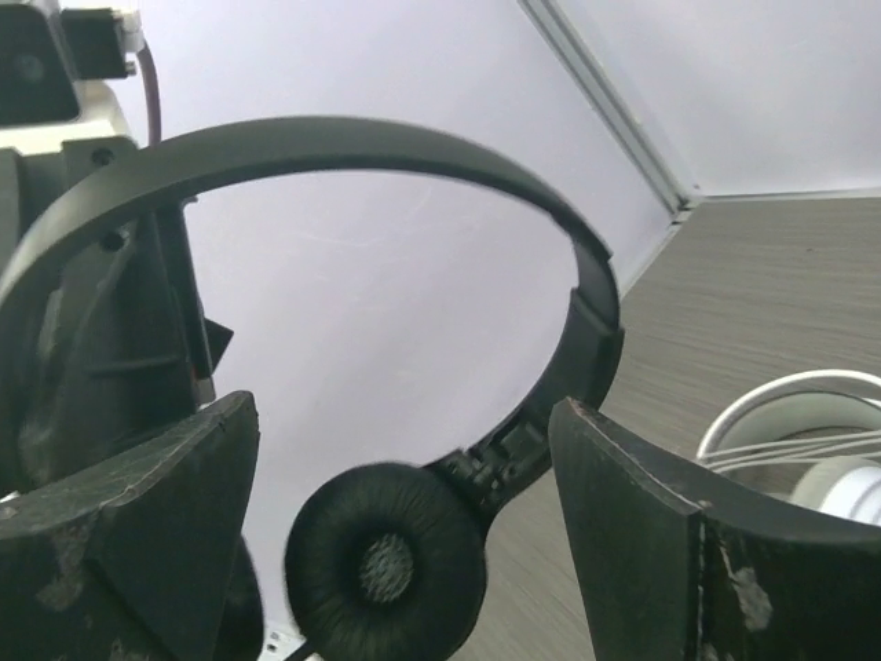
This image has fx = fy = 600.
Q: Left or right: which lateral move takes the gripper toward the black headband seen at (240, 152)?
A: Left
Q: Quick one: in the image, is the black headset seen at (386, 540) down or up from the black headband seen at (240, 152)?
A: Down
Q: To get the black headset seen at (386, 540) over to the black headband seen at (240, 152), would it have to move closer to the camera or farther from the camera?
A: Closer
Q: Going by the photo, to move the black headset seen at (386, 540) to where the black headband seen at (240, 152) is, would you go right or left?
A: Left
